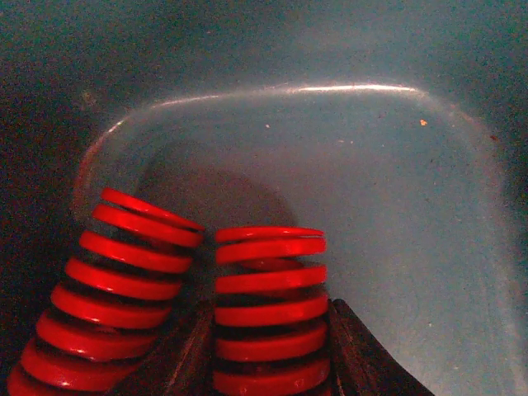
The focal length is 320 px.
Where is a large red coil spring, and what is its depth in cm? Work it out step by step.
Pixel: (110, 301)
Edges: (57, 285), (157, 336)
Apparent span = √((157 - 57)² + (336 - 285)²) = 112 px
Real span ≈ 2.8 cm
Distance from the camera = focal length × real span / apparent span = 320 × 2.8 / 112 = 8.0 cm
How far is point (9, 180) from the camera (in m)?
0.083
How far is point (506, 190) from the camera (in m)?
0.098
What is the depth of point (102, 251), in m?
0.075
